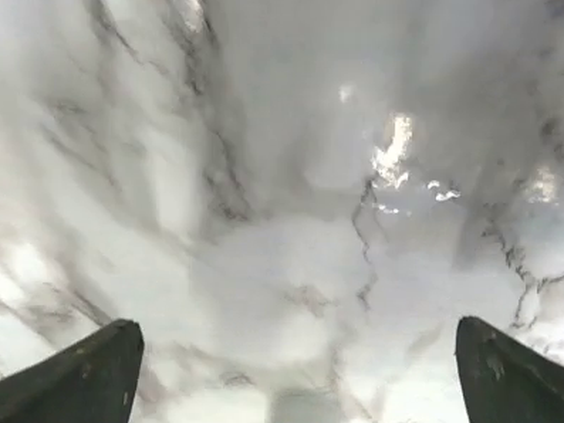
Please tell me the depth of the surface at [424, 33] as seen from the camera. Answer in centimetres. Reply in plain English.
The depth of the surface at [424, 33] is 13.0 centimetres.

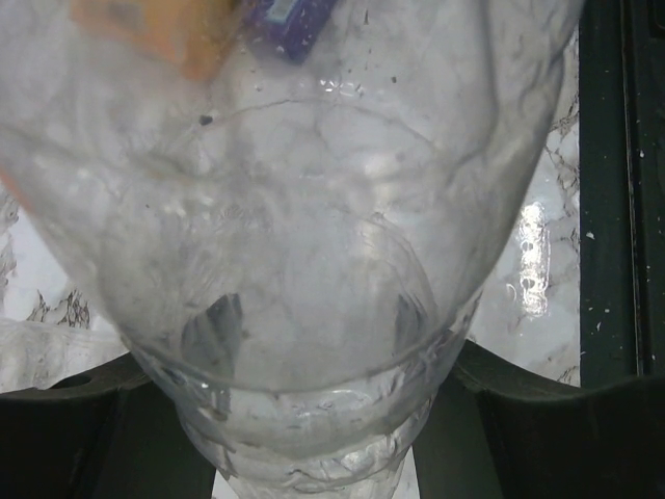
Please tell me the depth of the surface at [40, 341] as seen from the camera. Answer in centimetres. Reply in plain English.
The depth of the surface at [40, 341] is 33.2 centimetres.

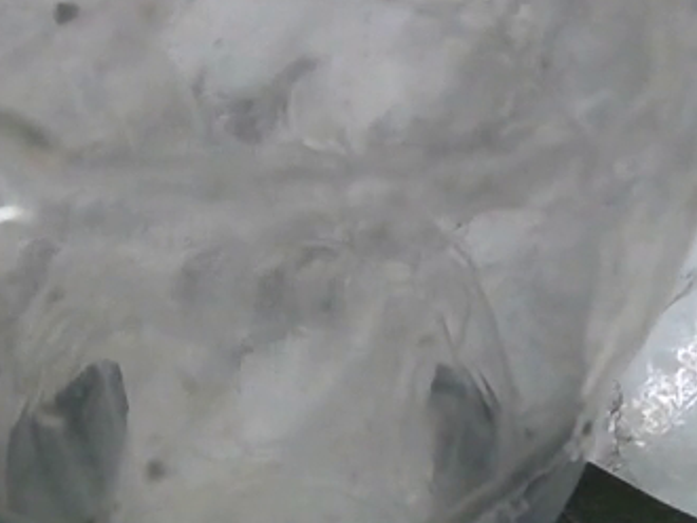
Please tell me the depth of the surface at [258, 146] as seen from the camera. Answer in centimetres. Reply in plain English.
The depth of the surface at [258, 146] is 31.8 centimetres.

